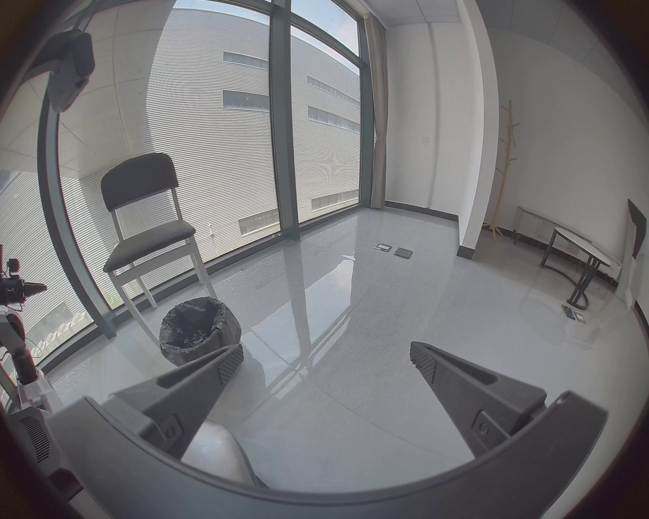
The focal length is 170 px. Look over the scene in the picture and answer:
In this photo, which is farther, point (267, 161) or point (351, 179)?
point (351, 179)

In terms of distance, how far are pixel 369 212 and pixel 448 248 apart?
46.97 inches

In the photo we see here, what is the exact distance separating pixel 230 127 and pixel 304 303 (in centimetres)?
124.4

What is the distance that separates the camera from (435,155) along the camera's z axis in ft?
6.254

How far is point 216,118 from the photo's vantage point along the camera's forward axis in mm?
832

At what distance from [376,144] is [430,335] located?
2408 mm

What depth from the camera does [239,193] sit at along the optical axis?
1163 mm

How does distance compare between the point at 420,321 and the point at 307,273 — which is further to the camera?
the point at 307,273

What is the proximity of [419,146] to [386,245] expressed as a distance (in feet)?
5.738

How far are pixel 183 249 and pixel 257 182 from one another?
89.2cm

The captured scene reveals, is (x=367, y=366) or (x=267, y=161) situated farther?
(x=267, y=161)

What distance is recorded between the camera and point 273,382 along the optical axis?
1.679 ft

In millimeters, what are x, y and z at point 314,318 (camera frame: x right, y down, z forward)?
(-44, 264, 776)

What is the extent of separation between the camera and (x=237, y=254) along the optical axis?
1207 mm

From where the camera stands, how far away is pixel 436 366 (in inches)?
2.60

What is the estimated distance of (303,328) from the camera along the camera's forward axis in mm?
721

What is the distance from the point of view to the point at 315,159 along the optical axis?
162.0cm

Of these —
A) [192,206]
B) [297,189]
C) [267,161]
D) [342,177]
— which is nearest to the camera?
[192,206]

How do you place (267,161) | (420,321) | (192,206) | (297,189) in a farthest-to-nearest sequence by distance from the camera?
(297,189) → (267,161) → (192,206) → (420,321)

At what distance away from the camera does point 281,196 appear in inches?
54.88

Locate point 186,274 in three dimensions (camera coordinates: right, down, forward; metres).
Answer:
(-0.896, 0.092, 0.964)

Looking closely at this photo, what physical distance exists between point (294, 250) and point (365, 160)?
5.956 ft

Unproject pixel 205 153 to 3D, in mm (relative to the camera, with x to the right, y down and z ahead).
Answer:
(-751, -677, 876)
